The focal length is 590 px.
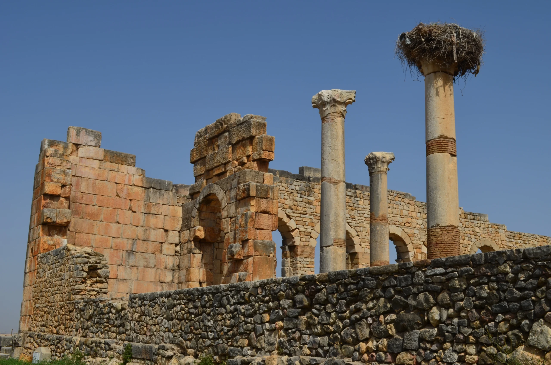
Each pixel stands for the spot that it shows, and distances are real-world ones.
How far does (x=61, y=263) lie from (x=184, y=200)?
4.16m

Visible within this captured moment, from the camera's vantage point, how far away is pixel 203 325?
8391 millimetres

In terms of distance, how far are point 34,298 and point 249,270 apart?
599cm

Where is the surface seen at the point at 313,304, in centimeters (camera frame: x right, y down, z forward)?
(44, 138, 668)

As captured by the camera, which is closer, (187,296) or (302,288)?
(302,288)

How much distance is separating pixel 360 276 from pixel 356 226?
627 inches

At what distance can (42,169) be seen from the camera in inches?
581

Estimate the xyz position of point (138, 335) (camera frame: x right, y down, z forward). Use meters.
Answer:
(-2.28, 2.56, 9.82)

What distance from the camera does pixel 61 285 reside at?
13.0m

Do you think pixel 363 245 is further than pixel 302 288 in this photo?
Yes

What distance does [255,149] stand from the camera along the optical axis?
13.3 metres

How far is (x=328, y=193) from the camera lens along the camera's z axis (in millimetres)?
13594

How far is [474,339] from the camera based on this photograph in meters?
4.92

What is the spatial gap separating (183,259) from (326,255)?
4253 millimetres

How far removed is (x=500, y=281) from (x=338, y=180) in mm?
8867

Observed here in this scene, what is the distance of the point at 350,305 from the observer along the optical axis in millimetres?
6195

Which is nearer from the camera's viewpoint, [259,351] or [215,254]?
[259,351]

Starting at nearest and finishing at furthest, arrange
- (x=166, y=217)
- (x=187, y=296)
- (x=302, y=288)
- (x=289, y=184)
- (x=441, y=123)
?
(x=302, y=288)
(x=187, y=296)
(x=441, y=123)
(x=166, y=217)
(x=289, y=184)

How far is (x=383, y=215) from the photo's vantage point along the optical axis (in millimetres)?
17984

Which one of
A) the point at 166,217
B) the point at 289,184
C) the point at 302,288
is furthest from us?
the point at 289,184

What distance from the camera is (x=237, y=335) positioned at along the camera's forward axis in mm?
7711

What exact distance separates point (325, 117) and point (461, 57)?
394 cm

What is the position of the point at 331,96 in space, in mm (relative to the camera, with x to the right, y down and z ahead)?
(1317, -2006, 13750)
